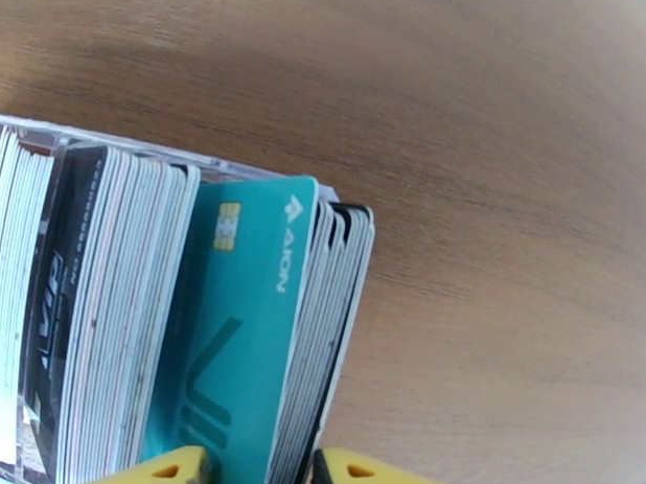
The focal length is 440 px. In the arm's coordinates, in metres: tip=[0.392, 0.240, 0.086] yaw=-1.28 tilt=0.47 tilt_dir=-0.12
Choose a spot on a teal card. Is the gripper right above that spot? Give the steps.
Teal card: pixel (244, 336)
Where the gripper would land: (290, 450)
Error right in the image ≈ -0.009 m
Error up in the image ≈ 0.028 m
Image right, in the arm's axes = (cos(yaw), sin(yaw)) = (cos(-1.28), sin(-1.28)) = (0.287, -0.958)
Image up, in the arm's axes = (-sin(yaw), cos(yaw)) = (0.958, 0.287)
Move = error right · image right + error up · image up = -0.009 · (0.287, -0.958) + 0.028 · (0.958, 0.287) = (0.024, 0.017) m
Goal = tip + move = (0.392, 0.240) + (0.024, 0.017) = (0.416, 0.257) m
Length of the move = √(0.024² + 0.017²) = 0.029 m
Lined up (within 0.02 m)? 0.029 ≥ 0.02, so no
